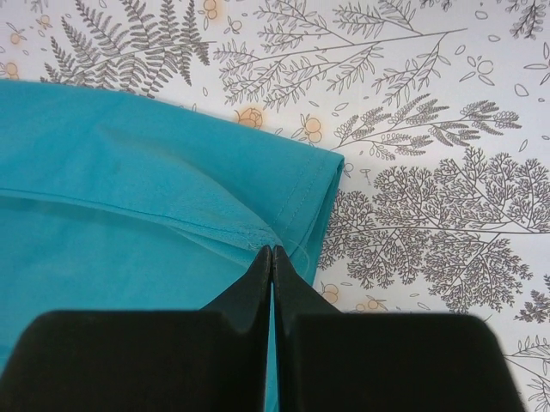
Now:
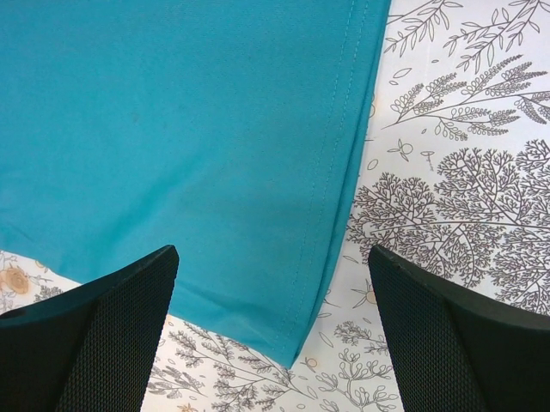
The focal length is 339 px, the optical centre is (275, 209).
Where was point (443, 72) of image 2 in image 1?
[373, 106]
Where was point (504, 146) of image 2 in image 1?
[424, 164]
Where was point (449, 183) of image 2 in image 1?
[384, 195]
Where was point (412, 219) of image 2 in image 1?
[357, 226]
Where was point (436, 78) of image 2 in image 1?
[368, 110]
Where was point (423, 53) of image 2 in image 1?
[356, 91]
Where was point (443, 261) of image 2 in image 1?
[384, 262]
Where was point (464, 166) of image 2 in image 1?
[394, 181]
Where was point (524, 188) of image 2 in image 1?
[442, 198]
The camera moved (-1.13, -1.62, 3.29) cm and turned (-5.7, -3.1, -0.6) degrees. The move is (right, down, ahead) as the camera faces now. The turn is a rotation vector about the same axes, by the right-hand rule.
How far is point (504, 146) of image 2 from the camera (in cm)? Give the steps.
Same point in image 1: (424, 164)
Lens distortion: small
With the camera's turn undone = (424, 164) rotated by (5.7, 3.1, 0.6) degrees = (450, 129)
Shift in x = 450 − 504 = -54 px
Pixels from centre = 450 − 275 = 175 px
Depth = (focal length × move right − pixels from centre × move ahead) / shift = (339 × (-1.13) − 175 × 3.29) / (-54) = (-383.07 − 575.75) / (-54) = -958.82 / (-54) = 17.8 cm
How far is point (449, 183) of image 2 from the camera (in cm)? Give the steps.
Same point in image 1: (384, 195)
Lens distortion: small
With the camera's turn undone = (384, 195) rotated by (5.7, 3.1, 0.6) degrees = (406, 162)
Shift in x = 406 − 449 = -43 px
Pixels from centre = 406 − 275 = 131 px
Depth = (focal length × move right − pixels from centre × move ahead) / shift = (339 × (-1.13) − 131 × 3.29) / (-43) = (-383.07 − 430.99) / (-43) = -814.06 / (-43) = 18.9 cm
